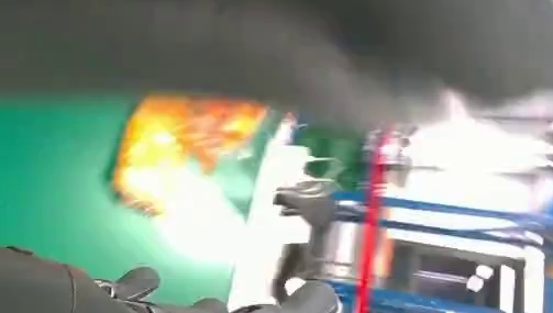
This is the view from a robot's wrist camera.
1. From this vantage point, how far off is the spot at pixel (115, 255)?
Around 50.5 centimetres
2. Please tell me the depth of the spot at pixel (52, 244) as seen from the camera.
Around 41.1 centimetres
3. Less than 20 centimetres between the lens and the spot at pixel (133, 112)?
No
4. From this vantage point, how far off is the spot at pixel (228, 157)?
Around 78.1 centimetres
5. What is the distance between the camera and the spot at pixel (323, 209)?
Around 115.8 centimetres
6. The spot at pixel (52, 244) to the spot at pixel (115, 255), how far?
Around 10.2 centimetres
